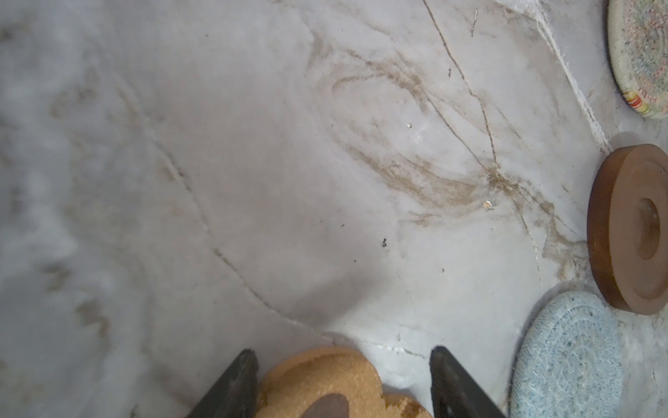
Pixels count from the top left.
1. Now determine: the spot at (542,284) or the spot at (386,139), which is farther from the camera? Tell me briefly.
The spot at (542,284) lies farther out.
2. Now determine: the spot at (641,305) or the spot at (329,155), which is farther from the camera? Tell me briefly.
The spot at (641,305) lies farther out.
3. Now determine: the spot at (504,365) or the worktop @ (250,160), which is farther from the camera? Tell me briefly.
The spot at (504,365) lies farther out.
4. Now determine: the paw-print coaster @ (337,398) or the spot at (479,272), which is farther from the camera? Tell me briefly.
The spot at (479,272) lies farther out.
